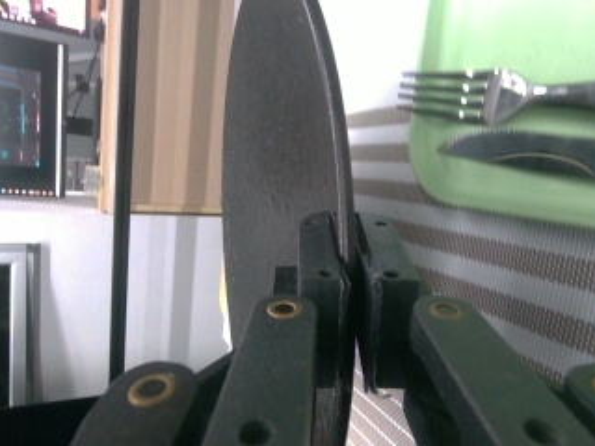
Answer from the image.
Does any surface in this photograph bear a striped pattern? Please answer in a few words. Yes, one surface is striped.
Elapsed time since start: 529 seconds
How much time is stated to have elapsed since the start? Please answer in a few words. 529 seconds
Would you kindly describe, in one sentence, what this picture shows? A dark gripper holds a thin, rounded black object by its edge, near a fork and a knife on a green tray, with screens visible in the background.
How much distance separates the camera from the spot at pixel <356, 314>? 8.4 centimeters
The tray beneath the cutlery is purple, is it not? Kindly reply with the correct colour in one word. Green
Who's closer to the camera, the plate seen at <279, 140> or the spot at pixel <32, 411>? The plate seen at <279, 140>
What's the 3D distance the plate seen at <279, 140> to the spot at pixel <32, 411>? 132.5 centimeters
